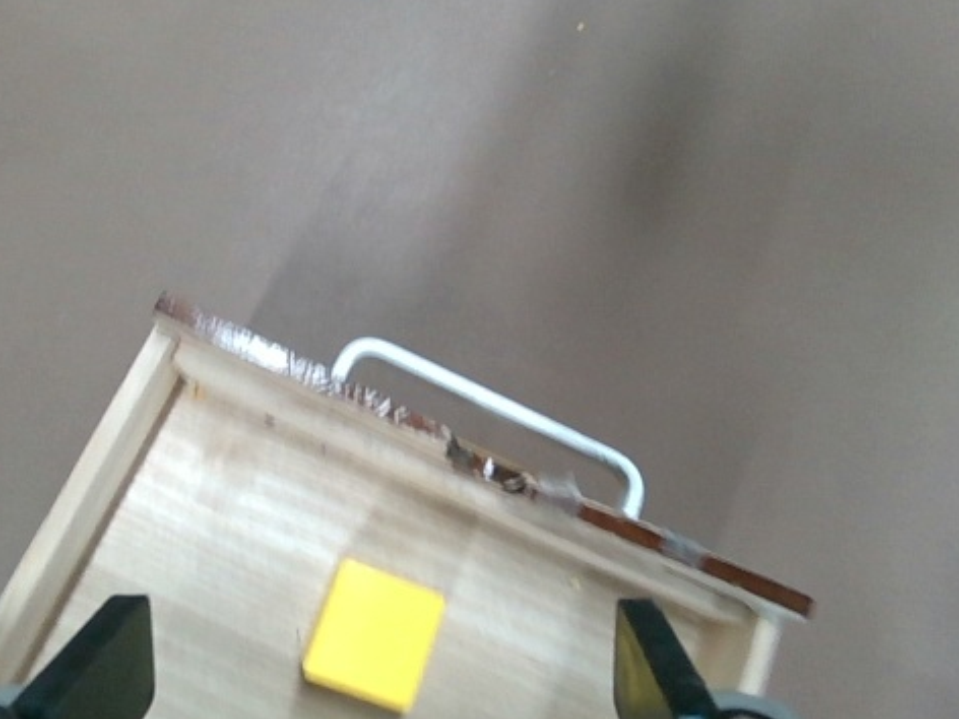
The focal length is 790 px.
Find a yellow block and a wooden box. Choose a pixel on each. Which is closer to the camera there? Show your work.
Yellow block: pixel (374, 634), depth ≈ 33.9 cm
Wooden box: pixel (234, 472), depth ≈ 39.3 cm
Comparison: 33.9 < 39.3
Answer: yellow block
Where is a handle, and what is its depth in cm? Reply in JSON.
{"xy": [382, 350], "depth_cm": 53.4}
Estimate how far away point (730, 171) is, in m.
0.601
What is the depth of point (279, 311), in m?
0.529
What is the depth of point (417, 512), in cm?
40.2
